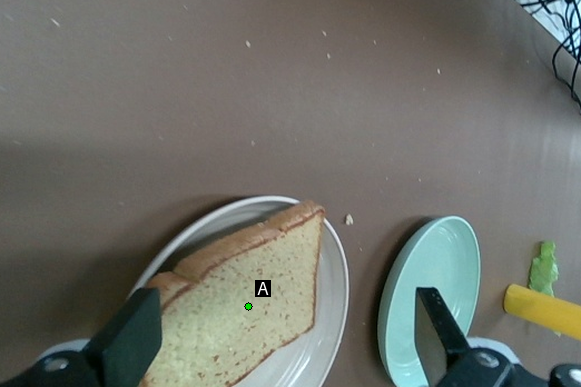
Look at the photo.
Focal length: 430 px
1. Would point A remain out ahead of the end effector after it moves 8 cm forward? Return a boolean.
True
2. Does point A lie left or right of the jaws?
Left.
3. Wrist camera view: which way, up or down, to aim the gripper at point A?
Down.
